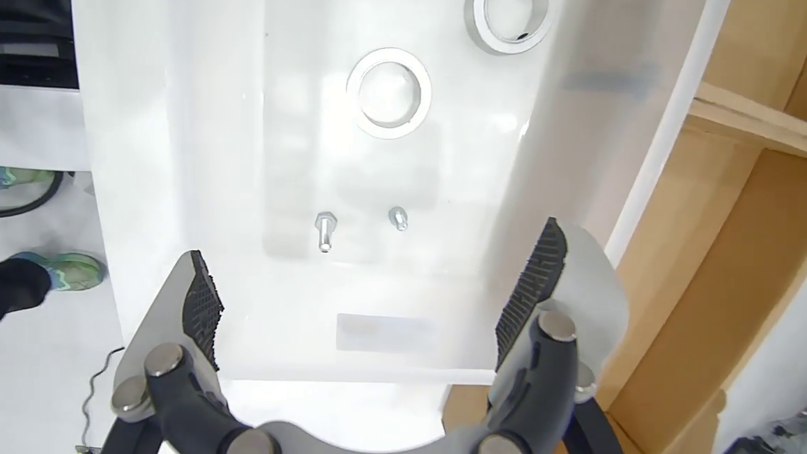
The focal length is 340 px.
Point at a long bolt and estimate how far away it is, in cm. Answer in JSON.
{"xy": [324, 230], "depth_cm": 22.6}
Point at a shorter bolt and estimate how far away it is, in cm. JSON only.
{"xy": [398, 219], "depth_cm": 22.5}
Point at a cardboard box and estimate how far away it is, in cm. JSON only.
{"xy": [737, 212], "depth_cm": 26.3}
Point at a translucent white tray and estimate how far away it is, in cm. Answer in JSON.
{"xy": [228, 153], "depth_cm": 21.0}
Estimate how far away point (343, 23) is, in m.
0.19
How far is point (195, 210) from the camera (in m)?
0.22
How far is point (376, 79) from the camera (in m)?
0.20
